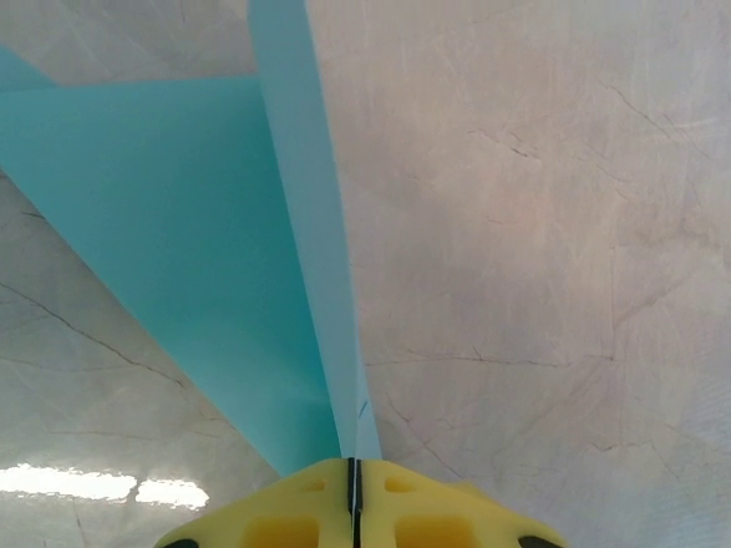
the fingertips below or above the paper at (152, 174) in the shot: below
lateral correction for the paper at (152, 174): left
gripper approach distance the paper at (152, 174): 5.3 cm
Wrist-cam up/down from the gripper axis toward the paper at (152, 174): up
